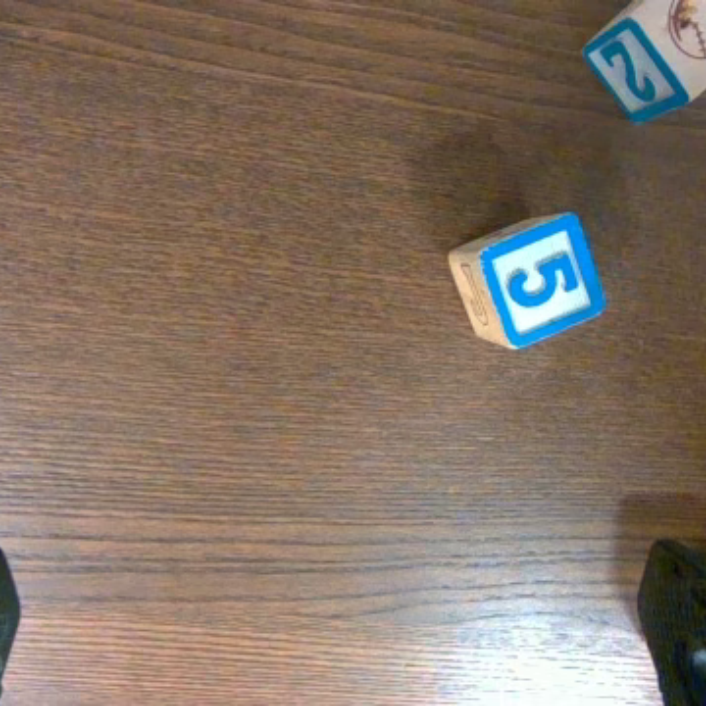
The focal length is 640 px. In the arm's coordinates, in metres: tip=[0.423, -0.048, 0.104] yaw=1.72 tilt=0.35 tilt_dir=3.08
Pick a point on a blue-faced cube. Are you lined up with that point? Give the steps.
Blue-faced cube: pixel (524, 275)
Spot straight below the gripper: (302, 420)
Error right in the image ≈ 0.060 m
Error up in the image ≈ 0.047 m
Image right, in the arm's axes = (cos(yaw), sin(yaw)) = (cos(1.72), sin(1.72)) = (-0.149, 0.989)
Image up, in the arm's axes = (-sin(yaw), cos(yaw)) = (-0.989, -0.149)
Move = error right * image right + error up * image up = 0.060 * (-0.149, 0.989) + 0.047 * (-0.989, -0.149) = (-0.055, 0.052) m
New position = tip + move = (0.423, -0.048) + (-0.055, 0.052) = (0.368, 0.004) m
Length of the move = sqrt((-0.055)^2 + 0.052^2) = 0.076 m
Lined up (within 0.02 m)? 0.076 >= 0.02, so no
